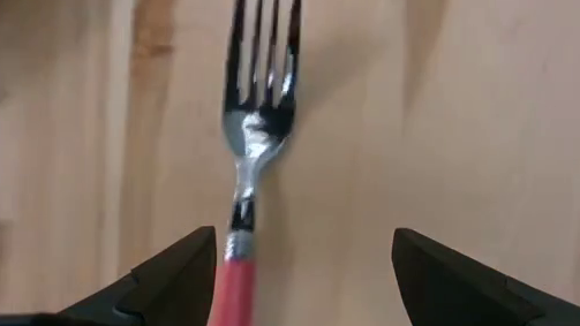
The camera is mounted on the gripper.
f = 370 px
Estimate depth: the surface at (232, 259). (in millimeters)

Approx. 136 mm

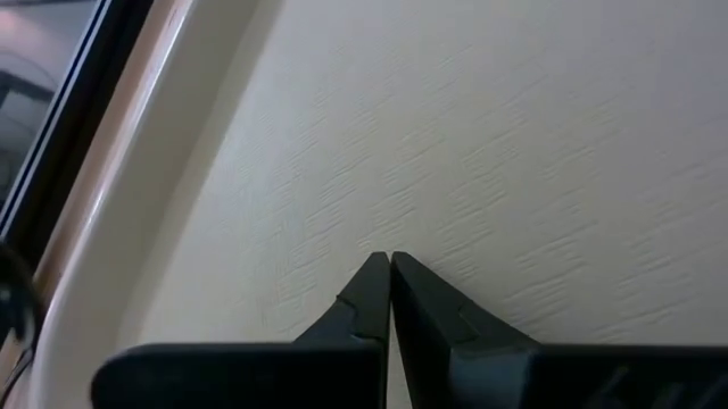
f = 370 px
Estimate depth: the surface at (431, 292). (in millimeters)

Approx. 78 mm

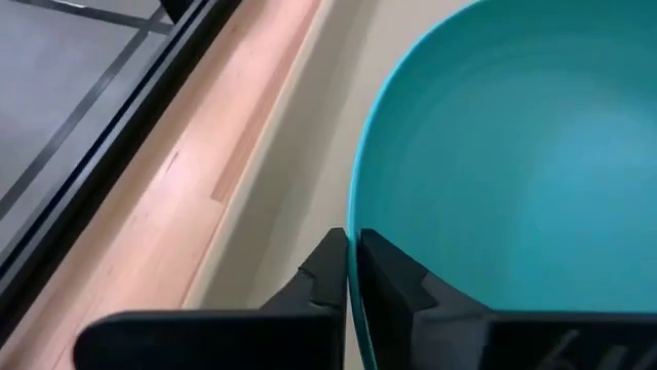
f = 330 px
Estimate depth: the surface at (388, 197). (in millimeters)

Approx. 128 mm

